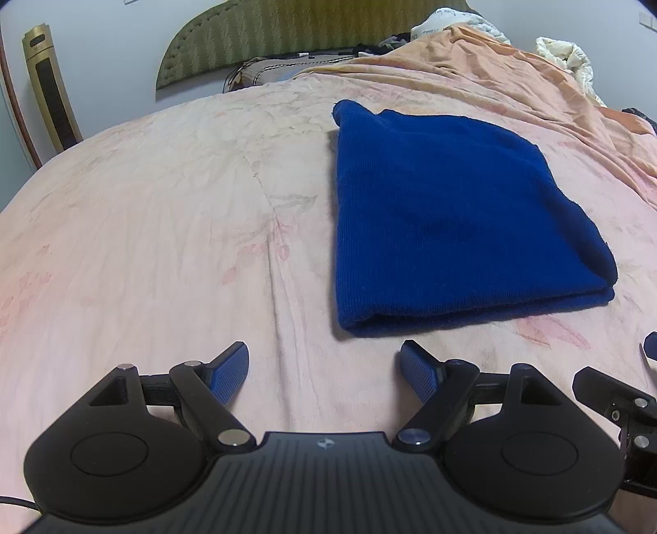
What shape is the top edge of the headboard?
Curved, like an arch.
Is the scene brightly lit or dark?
Brightly lit.
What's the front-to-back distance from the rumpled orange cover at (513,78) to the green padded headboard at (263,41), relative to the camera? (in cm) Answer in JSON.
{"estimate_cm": 59.7}
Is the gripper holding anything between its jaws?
No, it's empty.
